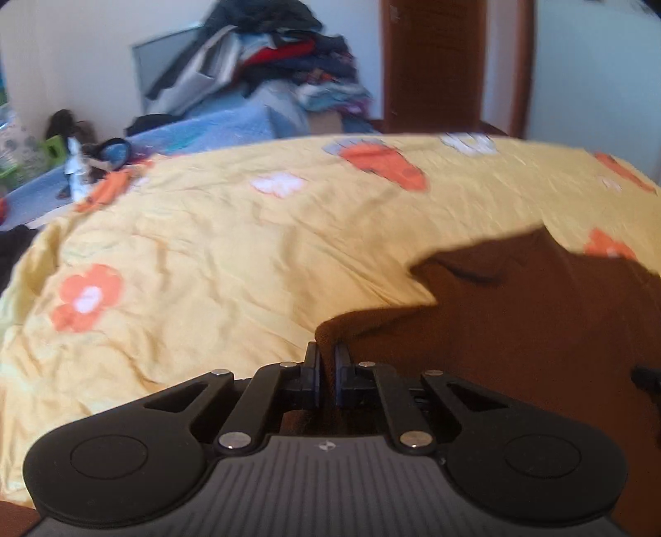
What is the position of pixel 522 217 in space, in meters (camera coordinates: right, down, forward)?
(0.242, -0.076, 0.318)

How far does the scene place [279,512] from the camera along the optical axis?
0.135ft

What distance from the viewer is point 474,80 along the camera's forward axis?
1.907 metres

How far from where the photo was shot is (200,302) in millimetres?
231

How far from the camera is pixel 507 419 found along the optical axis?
0.062 metres

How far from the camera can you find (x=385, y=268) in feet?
0.814

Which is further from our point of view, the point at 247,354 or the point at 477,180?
the point at 477,180

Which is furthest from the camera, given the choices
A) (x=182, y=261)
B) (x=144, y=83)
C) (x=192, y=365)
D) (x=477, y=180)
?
(x=144, y=83)

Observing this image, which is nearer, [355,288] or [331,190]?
[355,288]

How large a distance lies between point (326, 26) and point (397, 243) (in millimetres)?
2140

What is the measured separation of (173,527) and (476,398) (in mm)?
82

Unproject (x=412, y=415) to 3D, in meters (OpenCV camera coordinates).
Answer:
(0.022, 0.033, 0.070)

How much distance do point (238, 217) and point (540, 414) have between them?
30.7 cm

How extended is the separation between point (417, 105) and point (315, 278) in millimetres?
2341

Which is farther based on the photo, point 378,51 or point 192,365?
point 378,51

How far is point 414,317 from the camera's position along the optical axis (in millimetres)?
207

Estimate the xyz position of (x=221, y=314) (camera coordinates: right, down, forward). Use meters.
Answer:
(-0.076, 0.026, 0.222)

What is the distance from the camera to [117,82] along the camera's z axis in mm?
1621

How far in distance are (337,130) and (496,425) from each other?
191.7 cm

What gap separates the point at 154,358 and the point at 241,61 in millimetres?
1589

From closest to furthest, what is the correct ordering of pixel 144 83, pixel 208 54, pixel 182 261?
pixel 182 261 < pixel 208 54 < pixel 144 83

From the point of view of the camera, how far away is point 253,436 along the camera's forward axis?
0.203ft

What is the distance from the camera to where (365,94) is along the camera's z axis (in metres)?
1.708
